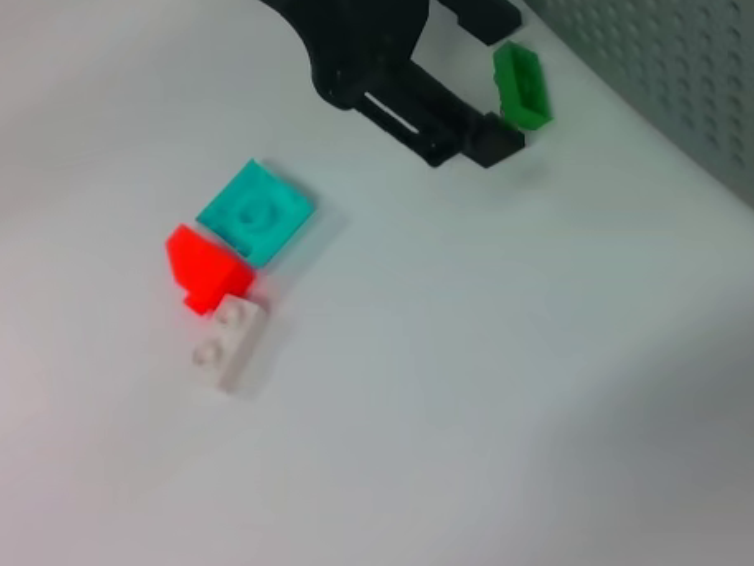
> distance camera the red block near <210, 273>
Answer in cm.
36.3
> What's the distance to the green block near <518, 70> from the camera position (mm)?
370
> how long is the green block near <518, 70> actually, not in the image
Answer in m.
0.033
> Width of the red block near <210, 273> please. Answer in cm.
3.0
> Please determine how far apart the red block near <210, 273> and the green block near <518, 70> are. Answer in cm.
13.5
